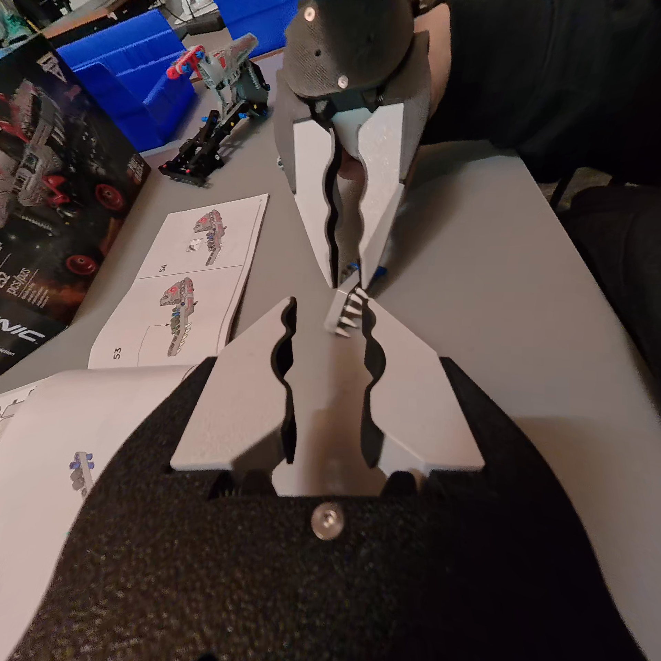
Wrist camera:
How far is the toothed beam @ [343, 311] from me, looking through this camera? 18.7 centimeters.
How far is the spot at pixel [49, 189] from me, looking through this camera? 26.3 centimeters.
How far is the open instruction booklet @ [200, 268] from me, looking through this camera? 26.0 centimeters.
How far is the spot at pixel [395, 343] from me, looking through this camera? 10.2 centimeters.
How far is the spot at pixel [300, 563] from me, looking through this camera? 4.5 centimeters.
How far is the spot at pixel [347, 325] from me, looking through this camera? 19.2 centimeters.
